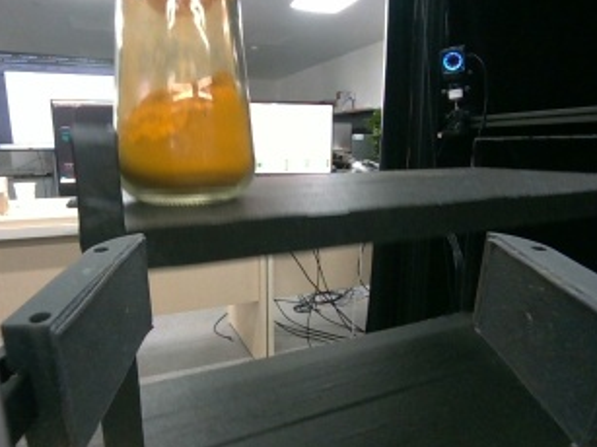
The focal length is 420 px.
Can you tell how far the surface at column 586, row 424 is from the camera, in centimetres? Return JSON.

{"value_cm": 7.3}

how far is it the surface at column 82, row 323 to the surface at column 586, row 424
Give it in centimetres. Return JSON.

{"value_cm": 8.8}

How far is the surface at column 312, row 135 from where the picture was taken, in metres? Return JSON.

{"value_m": 1.843}

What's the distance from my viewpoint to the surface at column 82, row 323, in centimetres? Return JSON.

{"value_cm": 7.1}

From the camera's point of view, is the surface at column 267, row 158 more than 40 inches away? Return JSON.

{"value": true}

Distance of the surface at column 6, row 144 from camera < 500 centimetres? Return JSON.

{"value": true}

